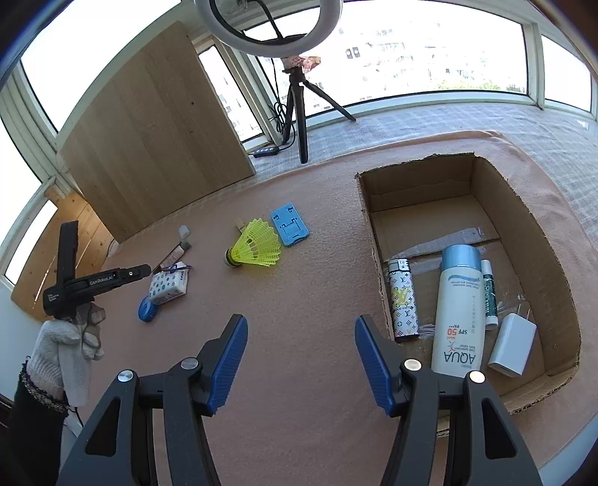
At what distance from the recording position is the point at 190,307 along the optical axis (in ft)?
1.011

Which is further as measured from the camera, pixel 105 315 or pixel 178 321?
pixel 105 315

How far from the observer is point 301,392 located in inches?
7.57

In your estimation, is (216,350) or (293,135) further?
(293,135)

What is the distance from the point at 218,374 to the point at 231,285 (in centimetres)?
23.9

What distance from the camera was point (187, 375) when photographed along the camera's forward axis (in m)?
0.066

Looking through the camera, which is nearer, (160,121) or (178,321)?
(178,321)

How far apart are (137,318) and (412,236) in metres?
0.465

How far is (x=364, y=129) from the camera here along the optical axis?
1.384 feet

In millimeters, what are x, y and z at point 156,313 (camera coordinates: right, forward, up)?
(-245, 330, -91)

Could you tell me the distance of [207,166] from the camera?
0.442m

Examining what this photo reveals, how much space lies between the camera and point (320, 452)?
15.1 cm

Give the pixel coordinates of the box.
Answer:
[374,232]

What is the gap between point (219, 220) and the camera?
0.406m

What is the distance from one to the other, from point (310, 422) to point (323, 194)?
0.982 ft

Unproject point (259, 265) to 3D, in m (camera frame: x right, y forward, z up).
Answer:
(-0.054, 0.303, -0.008)

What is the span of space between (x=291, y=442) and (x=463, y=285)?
8.18 inches

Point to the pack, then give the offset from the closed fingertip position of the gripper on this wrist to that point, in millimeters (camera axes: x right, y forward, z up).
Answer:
(168, 286), offset (-201, 181, -5)

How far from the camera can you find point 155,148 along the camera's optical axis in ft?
1.313
